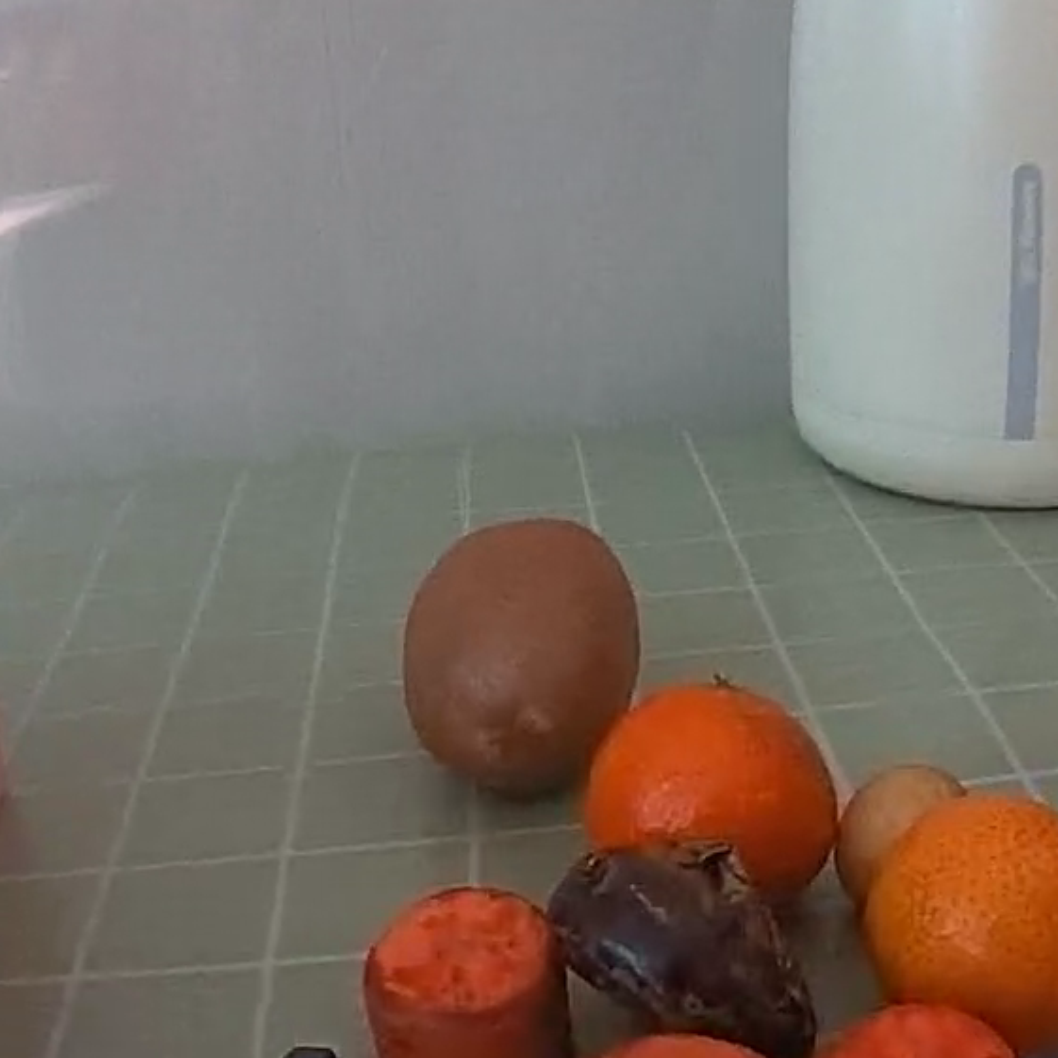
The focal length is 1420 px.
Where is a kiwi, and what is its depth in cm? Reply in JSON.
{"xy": [523, 630], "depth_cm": 25.4}
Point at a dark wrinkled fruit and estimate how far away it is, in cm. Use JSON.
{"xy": [670, 936], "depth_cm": 18.3}
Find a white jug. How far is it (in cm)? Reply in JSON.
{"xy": [994, 17], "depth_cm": 32.5}
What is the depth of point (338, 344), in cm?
46.5
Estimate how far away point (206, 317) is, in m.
0.454
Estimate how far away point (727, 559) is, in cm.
36.7
